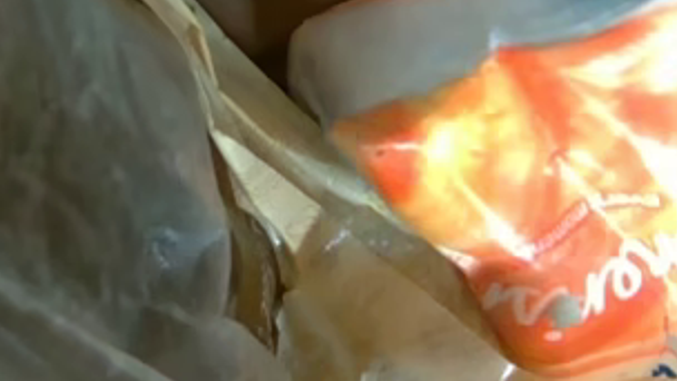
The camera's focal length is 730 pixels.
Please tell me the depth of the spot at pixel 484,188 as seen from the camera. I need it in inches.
About 4 in.
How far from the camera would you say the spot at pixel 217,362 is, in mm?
About 93 mm.
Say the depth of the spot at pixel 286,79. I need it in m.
About 0.10 m.
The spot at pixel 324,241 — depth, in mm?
About 106 mm.
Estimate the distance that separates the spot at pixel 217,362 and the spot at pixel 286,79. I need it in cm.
About 4 cm.
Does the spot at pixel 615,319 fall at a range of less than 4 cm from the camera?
No.
